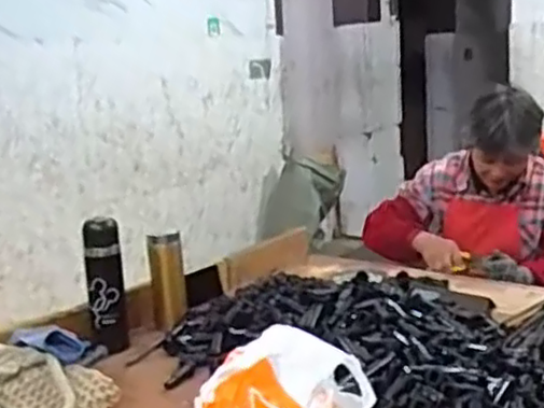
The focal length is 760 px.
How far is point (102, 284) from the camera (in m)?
1.290
